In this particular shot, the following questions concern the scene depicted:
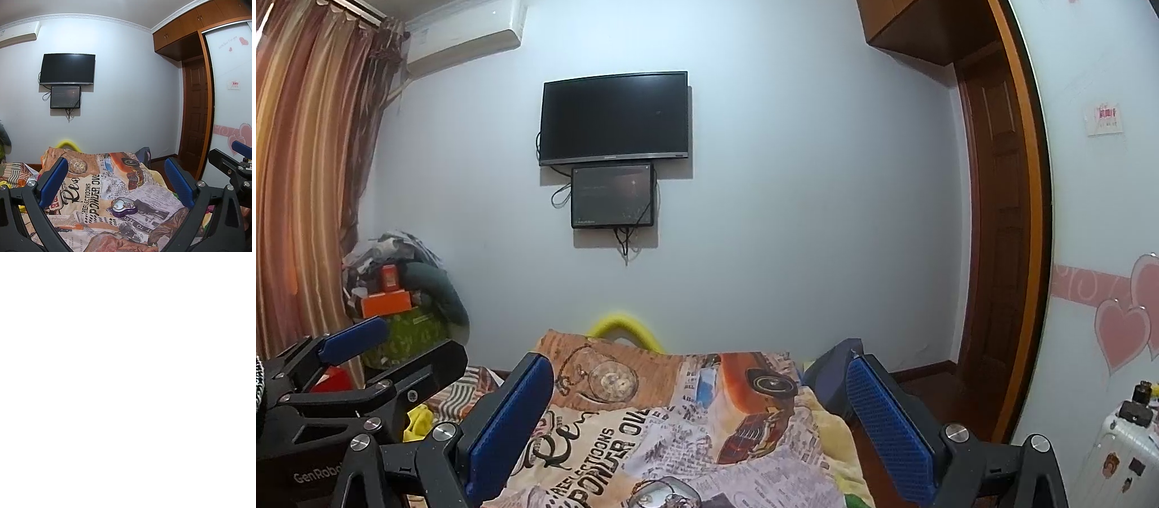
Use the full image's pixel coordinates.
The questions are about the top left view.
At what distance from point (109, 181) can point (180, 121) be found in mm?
2118

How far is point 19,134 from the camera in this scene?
1.147 m

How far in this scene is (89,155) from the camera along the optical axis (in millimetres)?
1071

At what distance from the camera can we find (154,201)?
0.445 metres

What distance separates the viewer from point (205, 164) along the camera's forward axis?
3.705 ft

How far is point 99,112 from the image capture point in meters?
1.613

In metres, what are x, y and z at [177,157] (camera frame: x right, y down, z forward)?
(1.114, 0.675, 2.314)

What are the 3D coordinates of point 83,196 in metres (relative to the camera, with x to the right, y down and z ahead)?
(-0.183, 0.314, 0.440)

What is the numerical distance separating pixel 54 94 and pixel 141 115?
1320mm

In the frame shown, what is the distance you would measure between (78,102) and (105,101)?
38.7 cm

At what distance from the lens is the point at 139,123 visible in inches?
74.86

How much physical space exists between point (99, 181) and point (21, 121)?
1.439 metres

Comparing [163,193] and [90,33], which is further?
[90,33]

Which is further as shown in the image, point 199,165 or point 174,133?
point 174,133

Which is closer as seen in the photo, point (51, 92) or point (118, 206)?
point (118, 206)

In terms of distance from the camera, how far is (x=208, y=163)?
1.100m

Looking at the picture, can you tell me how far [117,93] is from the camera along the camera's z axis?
1677mm
